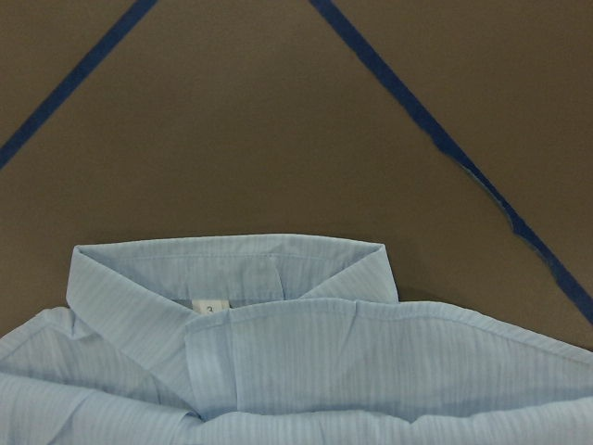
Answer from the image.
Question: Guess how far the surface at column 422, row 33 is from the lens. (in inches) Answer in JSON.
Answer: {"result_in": 9.9}

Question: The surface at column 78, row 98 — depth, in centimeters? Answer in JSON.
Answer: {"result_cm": 27.4}

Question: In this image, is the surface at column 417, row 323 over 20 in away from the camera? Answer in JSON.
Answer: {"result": false}

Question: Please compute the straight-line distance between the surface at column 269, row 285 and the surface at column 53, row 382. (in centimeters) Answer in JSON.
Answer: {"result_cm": 16.7}

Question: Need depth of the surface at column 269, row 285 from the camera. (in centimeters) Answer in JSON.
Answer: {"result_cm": 27.2}

